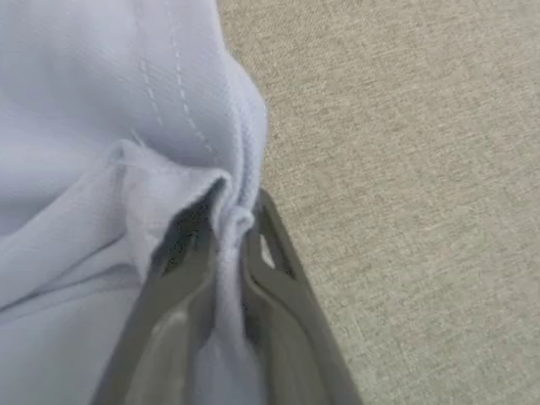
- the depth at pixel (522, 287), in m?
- 0.158 meters
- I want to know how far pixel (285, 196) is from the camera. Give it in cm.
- 14.3 centimeters
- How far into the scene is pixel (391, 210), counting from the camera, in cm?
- 15.1 centimeters
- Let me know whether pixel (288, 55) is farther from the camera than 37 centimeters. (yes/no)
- no
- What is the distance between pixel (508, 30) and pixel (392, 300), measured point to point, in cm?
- 10.4 centimeters
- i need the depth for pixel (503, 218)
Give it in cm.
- 16.1 centimeters
